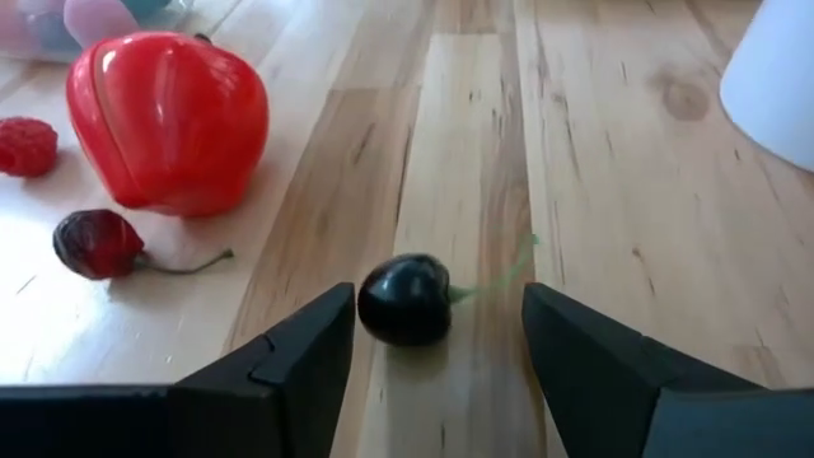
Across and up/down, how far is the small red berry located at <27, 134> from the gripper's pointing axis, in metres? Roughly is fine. 0.17 metres to the left, 0.04 metres up.
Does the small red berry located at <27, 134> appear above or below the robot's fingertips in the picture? Above.
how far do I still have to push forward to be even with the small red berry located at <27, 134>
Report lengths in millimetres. 73 millimetres.
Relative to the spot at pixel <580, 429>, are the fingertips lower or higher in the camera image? Higher.
